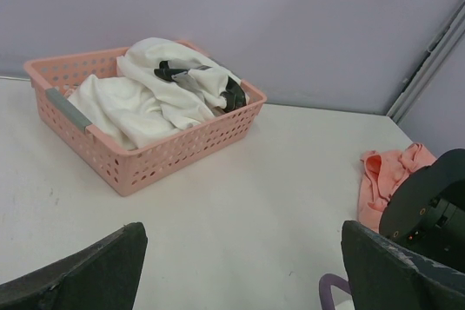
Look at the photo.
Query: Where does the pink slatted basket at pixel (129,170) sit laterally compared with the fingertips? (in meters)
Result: Looks like 0.135 meters to the left.
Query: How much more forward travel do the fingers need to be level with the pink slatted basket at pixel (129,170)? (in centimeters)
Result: Still 18.8 centimeters.
